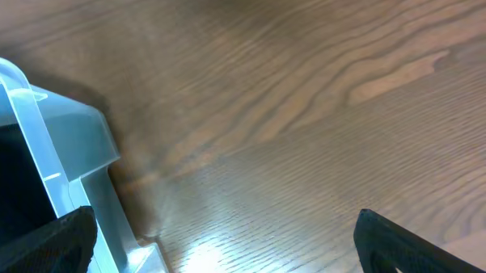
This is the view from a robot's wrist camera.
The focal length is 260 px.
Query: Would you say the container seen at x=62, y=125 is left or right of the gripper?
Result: Left.
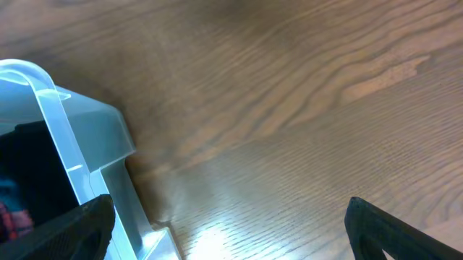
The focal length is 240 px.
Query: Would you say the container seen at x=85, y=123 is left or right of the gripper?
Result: Left.
